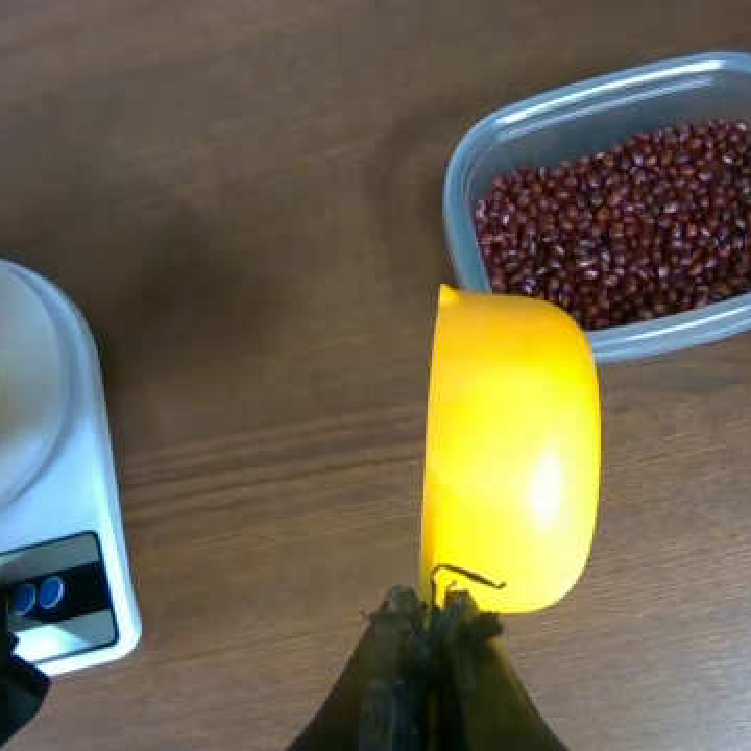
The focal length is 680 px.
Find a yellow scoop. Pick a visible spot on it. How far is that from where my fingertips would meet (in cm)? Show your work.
Where the fingertips would meet: at (435, 623), depth ≈ 9.5 cm
Yellow scoop: at (514, 393), depth ≈ 10.0 cm
Ahead = object depth − fingertip depth = 10.0 − 9.5 = 0.5 cm
Right of the fingertips ≈ 1.2 cm
Down from the fingertips ≈ -3.2 cm
Straight-line distance = √(ahead² + right² + down²) = √(0.5² + 1.2² + (-3.2)²) = 3.5 cm
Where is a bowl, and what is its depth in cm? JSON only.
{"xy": [718, 84], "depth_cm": 29.3}
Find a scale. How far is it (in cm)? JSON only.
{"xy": [17, 528], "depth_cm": 32.7}
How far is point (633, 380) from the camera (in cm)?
33.5
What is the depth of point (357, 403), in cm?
34.7
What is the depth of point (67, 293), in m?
0.379
